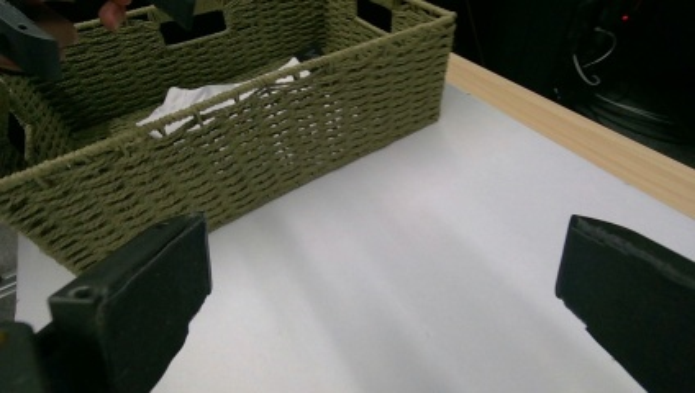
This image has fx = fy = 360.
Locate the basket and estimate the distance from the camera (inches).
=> (248, 138), 11.4 in
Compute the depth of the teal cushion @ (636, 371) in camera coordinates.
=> teal cushion not found
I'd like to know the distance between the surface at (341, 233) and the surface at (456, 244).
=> 3.8 in
